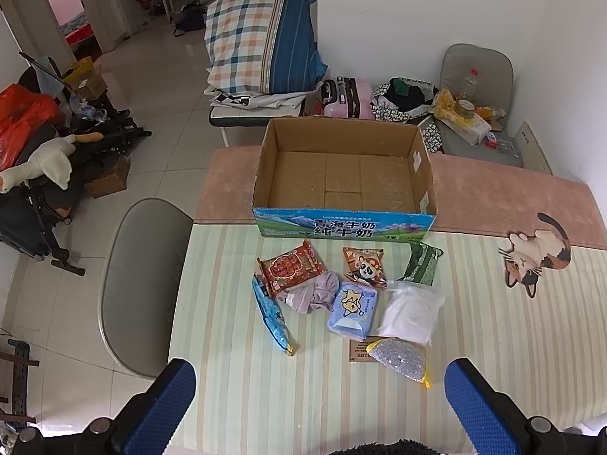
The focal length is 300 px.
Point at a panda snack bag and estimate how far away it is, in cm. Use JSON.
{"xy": [364, 265], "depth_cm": 54.3}
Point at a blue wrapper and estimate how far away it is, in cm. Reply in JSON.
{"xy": [272, 316], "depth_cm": 53.0}
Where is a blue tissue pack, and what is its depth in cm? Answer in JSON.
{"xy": [353, 314], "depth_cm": 52.2}
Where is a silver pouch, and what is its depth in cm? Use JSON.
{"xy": [399, 361], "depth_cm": 48.6}
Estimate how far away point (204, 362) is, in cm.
51.3
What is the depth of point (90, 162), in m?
1.43
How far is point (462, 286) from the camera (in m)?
0.57
